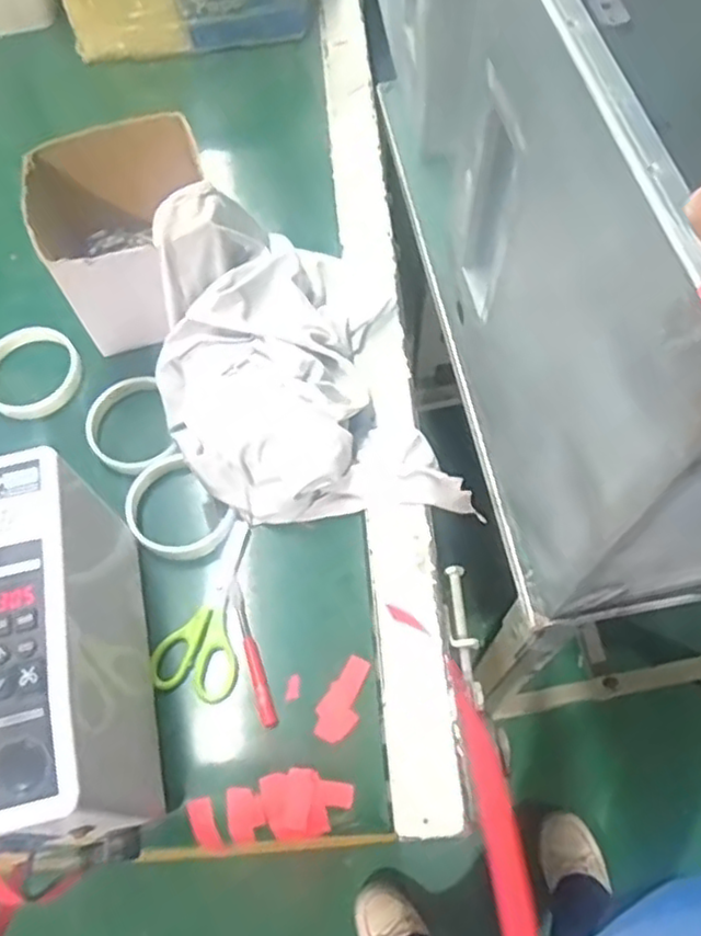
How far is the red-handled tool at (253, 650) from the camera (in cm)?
52.6
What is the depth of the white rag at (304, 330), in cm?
56.8
